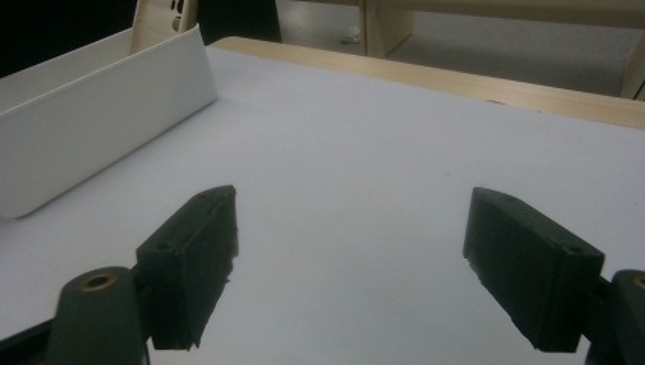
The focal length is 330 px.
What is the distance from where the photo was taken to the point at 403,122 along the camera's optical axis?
1.168ft

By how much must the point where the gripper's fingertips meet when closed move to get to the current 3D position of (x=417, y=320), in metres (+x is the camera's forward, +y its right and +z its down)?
(0.091, 0.050, 0.078)

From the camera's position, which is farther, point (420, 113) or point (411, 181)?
point (420, 113)

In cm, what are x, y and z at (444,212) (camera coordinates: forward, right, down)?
(26.2, 9.7, 2.3)

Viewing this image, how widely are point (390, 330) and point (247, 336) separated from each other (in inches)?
3.54

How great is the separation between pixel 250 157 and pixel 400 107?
17.8cm

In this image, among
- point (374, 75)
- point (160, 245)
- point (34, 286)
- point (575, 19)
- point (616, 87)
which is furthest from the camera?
point (616, 87)

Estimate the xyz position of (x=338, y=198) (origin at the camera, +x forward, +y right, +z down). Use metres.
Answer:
(0.286, 0.014, 0.014)

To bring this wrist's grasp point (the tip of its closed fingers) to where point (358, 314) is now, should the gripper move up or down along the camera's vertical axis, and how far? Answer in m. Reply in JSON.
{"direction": "down", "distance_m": 0.078}

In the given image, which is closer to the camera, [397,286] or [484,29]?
[397,286]

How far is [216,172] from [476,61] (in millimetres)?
1936

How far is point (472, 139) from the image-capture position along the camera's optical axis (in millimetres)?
321

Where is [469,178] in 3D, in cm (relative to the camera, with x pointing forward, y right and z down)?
(28.4, 12.7, -0.4)

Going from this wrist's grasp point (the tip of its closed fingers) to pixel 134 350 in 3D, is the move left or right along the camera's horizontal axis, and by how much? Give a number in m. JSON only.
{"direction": "left", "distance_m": 0.035}

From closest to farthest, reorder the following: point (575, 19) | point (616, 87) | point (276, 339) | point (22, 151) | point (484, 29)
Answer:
point (276, 339)
point (22, 151)
point (575, 19)
point (616, 87)
point (484, 29)

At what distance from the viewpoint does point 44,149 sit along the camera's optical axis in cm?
30.7

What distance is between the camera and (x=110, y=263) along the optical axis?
264 mm

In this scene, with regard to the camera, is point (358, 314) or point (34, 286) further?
point (34, 286)

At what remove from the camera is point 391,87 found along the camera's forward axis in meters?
0.41

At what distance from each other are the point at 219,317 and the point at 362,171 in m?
0.17

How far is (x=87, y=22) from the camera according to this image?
0.89m

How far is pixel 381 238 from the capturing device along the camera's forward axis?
0.825ft

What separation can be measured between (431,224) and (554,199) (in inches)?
3.91

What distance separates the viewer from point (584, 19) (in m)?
1.27

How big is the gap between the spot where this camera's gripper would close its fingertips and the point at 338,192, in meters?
0.18

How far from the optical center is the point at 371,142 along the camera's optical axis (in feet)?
1.11
